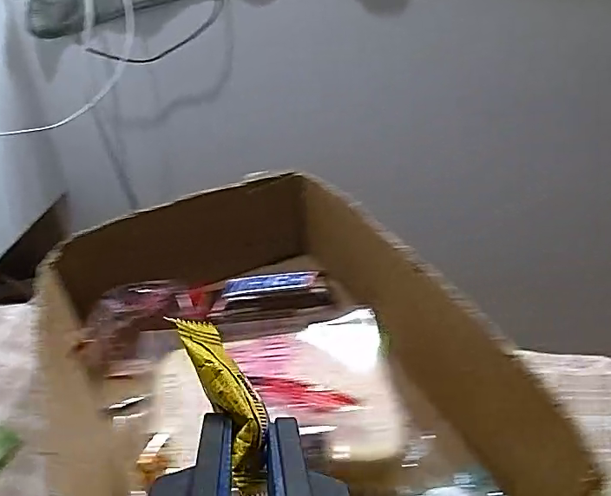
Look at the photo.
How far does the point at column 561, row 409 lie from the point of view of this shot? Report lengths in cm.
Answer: ~16.8 centimeters
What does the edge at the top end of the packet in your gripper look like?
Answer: It has a jagged, zigzag edge.
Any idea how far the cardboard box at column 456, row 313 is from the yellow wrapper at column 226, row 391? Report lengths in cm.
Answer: ~13.0 centimeters
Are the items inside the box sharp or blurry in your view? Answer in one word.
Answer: Blurry
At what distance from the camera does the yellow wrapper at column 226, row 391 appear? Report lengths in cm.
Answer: ~12.1 centimeters
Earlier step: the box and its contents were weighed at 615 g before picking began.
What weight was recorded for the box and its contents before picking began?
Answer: 615 g
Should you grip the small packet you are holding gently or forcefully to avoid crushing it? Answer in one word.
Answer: Gently
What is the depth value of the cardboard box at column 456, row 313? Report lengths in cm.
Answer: ~22.0 centimeters
